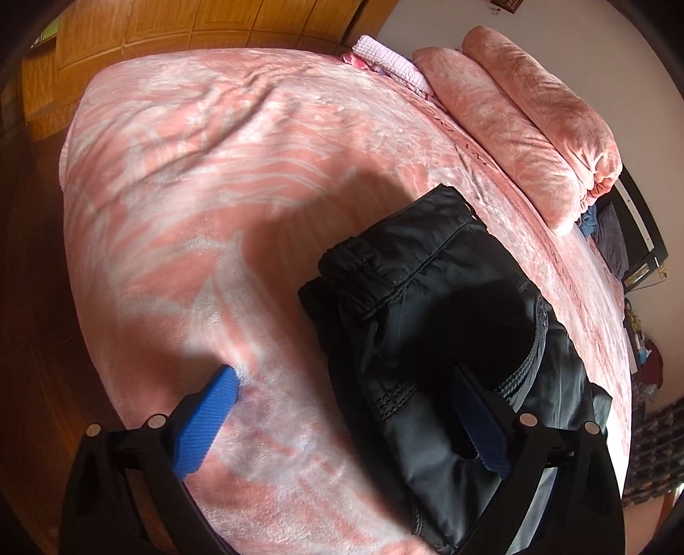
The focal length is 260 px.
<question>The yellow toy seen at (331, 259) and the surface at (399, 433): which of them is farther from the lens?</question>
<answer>no yellow toy in this image</answer>
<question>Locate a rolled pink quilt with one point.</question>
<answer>(513, 119)</answer>
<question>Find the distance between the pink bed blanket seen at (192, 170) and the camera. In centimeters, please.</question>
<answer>14.7</answer>
